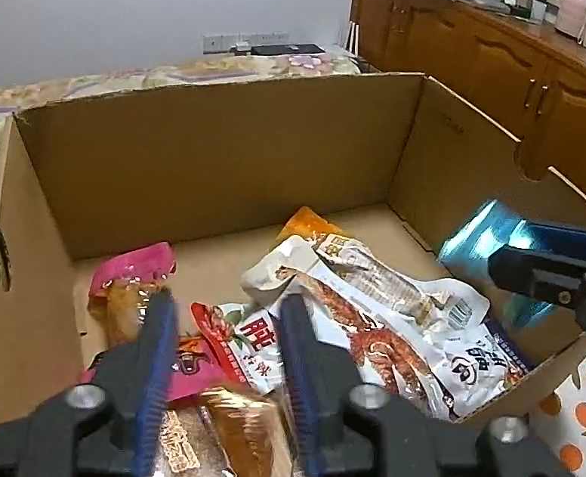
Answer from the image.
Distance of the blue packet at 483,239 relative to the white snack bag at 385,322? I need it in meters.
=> 0.118 m
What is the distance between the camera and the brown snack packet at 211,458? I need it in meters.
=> 0.209 m
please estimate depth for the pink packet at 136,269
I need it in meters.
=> 0.280 m
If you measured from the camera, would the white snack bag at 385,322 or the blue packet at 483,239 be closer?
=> The blue packet
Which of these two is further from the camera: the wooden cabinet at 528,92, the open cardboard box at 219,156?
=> The wooden cabinet
